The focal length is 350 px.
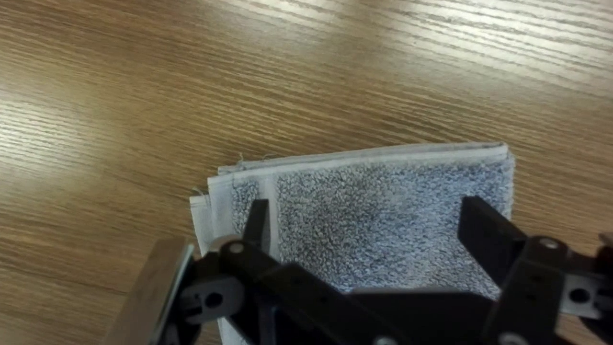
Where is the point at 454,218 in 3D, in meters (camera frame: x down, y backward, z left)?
(0.026, -0.207, -0.086)

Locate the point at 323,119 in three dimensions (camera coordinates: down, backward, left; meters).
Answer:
(-0.034, -0.220, -0.009)

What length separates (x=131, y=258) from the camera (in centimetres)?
24.3

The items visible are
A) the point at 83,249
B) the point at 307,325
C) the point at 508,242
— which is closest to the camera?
the point at 307,325

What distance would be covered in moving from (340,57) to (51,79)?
0.19 meters

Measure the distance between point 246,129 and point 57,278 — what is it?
0.573 ft

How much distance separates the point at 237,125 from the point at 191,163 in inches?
1.56

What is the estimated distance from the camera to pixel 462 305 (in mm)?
90

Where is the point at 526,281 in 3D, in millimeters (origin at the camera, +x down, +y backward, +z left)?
(28, -91, -56)

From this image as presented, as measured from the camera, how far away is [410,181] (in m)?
0.21

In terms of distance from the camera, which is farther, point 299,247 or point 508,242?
point 299,247

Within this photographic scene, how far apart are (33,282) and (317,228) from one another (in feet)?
0.69

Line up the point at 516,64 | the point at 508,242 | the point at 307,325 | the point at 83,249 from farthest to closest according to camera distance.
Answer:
the point at 83,249, the point at 516,64, the point at 508,242, the point at 307,325

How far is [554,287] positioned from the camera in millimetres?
88

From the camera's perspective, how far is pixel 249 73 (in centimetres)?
21.8

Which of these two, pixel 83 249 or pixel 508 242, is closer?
pixel 508 242

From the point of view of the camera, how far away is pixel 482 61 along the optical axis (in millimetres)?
207

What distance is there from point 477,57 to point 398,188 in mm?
90

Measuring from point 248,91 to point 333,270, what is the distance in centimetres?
12.4

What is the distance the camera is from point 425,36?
0.21m

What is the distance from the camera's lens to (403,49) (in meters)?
0.21

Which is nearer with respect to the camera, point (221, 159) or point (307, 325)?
point (307, 325)

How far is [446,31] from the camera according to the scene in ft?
0.68
